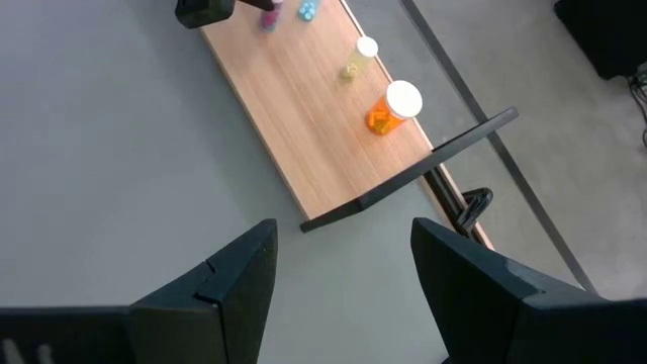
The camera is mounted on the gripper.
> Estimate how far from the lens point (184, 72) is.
Approximately 41.2 cm.
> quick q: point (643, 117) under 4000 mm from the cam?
Yes.
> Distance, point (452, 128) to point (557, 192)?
Approximately 66.7 cm.
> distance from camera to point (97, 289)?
Approximately 33.1 cm.
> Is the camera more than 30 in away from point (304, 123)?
No.
